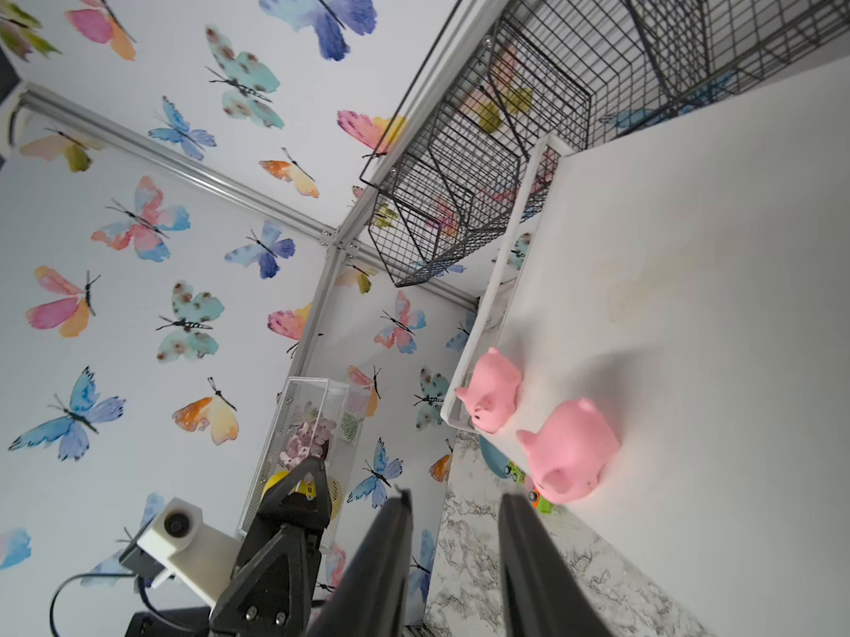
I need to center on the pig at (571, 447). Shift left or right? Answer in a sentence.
To reach the pig at (571, 447), the hand has to go right.
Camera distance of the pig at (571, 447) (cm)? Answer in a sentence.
From the lens, the pig at (571, 447) is about 15.3 centimetres away.
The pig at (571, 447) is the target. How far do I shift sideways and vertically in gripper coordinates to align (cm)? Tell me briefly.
Shift 5.3 centimetres right and 2.8 centimetres down.
